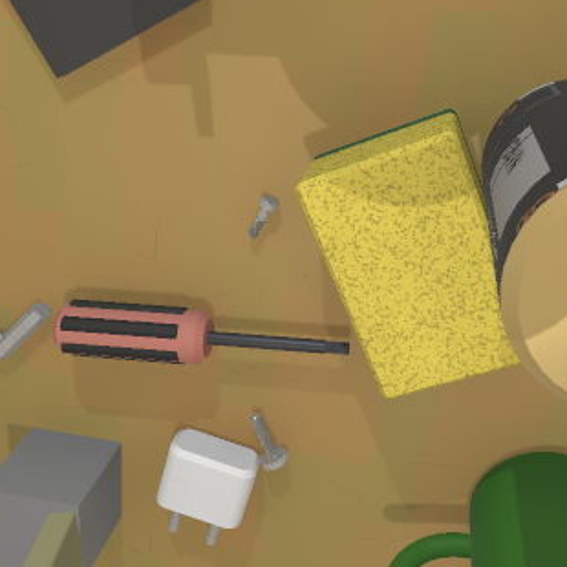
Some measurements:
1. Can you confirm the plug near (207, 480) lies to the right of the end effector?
no
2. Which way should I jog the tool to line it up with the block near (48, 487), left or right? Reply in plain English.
Horizontally, the block near (48, 487) is offset from the gripper to the left.
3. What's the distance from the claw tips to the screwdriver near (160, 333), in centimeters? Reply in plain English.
From the end effector fingertips to the screwdriver near (160, 333) it is 18.5 cm.
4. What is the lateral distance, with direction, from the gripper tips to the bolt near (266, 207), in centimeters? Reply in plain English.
Seen from the wrist camera, the bolt near (266, 207) is offset from the fingertips by 2.9 cm left.
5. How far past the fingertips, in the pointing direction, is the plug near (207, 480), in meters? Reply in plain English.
The approach-axis offset between the TCP and the plug near (207, 480) is 0.163 m.
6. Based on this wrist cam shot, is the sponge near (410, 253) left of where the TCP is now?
no
